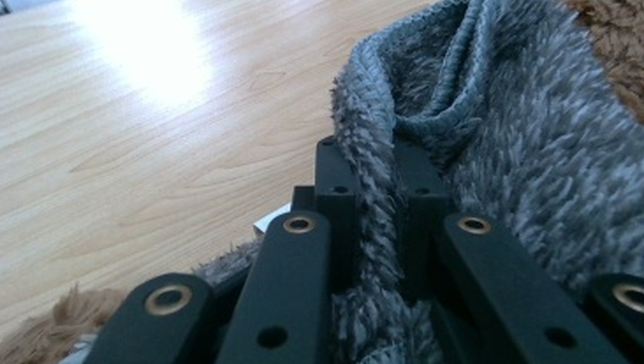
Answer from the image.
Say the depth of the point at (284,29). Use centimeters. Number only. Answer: 33.1
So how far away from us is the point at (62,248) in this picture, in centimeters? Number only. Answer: 20.7
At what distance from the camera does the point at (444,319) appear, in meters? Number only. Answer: 0.075
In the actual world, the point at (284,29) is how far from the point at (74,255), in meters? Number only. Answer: 0.233
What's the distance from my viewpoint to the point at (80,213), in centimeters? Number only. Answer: 22.0
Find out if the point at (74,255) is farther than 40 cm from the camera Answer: Nope
